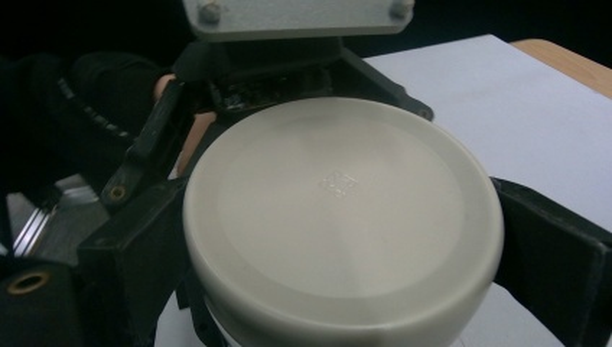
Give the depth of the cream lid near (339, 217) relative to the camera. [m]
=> 0.072 meters
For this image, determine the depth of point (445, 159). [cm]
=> 8.4 centimeters
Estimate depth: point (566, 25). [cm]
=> 90.9 centimeters
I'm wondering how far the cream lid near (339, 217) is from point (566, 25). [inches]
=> 47.6 inches
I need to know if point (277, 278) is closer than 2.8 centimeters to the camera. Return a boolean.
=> false
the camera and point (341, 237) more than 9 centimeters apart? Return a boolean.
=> false
